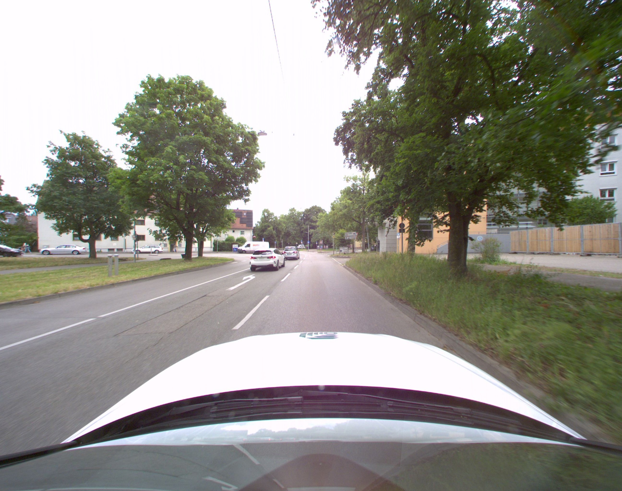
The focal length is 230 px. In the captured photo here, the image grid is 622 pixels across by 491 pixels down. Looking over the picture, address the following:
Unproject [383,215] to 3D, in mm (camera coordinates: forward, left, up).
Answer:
(8932, -2612, 1071)

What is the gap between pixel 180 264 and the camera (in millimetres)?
17846

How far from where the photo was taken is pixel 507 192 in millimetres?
7854

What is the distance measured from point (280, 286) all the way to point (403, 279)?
16.0ft

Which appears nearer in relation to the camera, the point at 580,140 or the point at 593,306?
the point at 580,140

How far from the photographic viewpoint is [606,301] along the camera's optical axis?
436cm

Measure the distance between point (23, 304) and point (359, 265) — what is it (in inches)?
486

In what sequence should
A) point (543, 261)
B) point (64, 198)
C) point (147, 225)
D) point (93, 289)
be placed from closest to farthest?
point (93, 289) → point (543, 261) → point (64, 198) → point (147, 225)

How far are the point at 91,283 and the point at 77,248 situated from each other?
34646 mm

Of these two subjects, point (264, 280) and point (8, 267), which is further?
point (8, 267)

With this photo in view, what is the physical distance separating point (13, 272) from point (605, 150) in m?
25.5

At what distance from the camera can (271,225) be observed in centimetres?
7019

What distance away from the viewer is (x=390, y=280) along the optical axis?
20.8 ft

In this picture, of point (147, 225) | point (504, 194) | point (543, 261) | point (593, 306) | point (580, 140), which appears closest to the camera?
point (580, 140)

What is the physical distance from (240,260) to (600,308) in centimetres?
2769

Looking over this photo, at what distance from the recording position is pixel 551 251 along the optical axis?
18.8 m

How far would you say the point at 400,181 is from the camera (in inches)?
224

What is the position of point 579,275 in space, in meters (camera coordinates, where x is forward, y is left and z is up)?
(8.66, -9.82, -1.15)

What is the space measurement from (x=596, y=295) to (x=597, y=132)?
4.87 metres

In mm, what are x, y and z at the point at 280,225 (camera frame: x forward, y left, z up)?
(71741, 10881, 5581)

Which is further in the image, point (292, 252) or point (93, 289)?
point (292, 252)

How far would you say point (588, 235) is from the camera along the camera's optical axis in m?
16.3

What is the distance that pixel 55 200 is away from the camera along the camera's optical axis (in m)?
19.3
